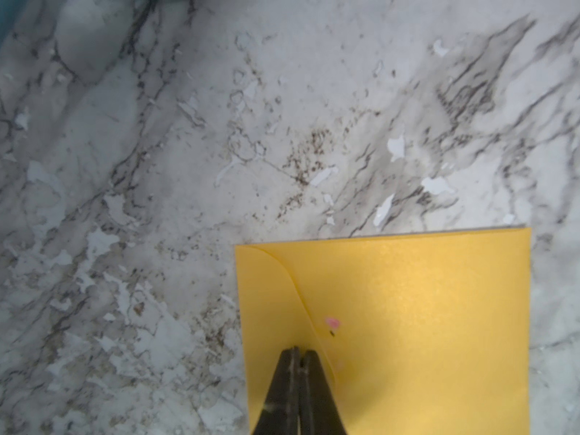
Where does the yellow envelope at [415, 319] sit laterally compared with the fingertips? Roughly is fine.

Right by 4 cm

